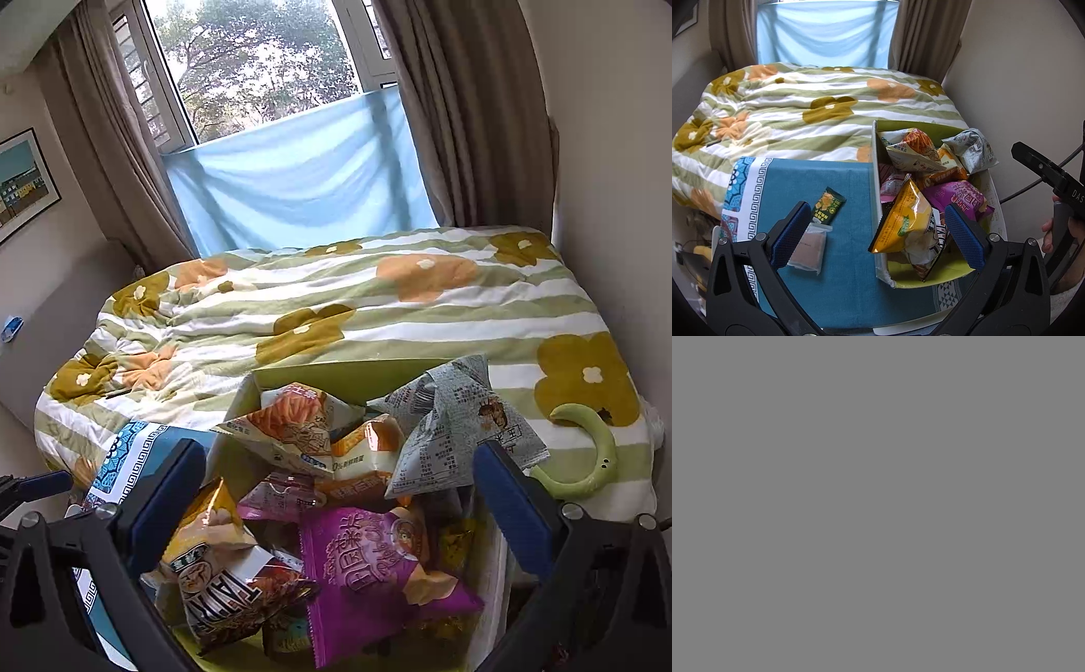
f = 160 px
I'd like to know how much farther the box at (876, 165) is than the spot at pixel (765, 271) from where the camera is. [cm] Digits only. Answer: 20.2
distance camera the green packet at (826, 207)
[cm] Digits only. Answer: 30.5
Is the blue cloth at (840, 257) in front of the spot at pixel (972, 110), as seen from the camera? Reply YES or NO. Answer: YES
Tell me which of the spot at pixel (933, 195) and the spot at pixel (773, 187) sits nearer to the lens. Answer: spot at pixel (933, 195)
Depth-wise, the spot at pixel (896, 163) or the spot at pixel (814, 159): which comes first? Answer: spot at pixel (896, 163)
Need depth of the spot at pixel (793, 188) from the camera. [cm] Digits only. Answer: 31.9
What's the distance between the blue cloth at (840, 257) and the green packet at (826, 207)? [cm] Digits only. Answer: 10.8
